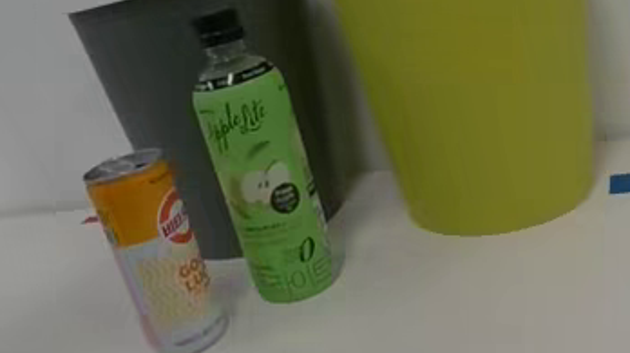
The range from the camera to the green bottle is 46 cm.
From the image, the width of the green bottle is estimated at 6 cm.
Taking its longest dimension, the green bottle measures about 20 cm.
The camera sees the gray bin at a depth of 53 cm.
